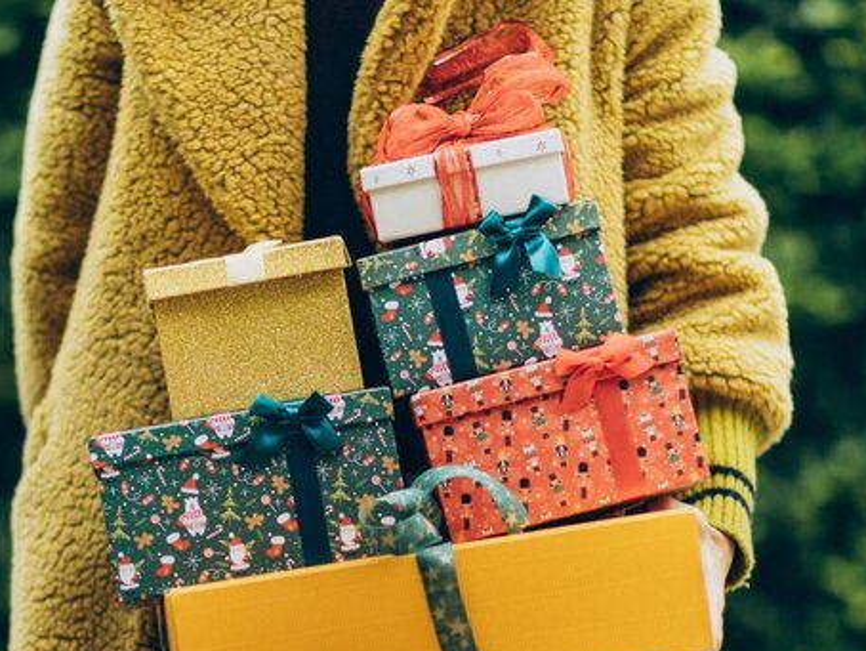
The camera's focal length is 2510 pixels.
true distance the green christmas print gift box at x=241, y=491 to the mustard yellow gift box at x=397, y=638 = 0.14 m
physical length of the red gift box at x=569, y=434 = 0.18 m
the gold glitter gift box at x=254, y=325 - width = 0.13 m
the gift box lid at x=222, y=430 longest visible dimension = 0.20 m
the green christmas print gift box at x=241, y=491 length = 0.20 m
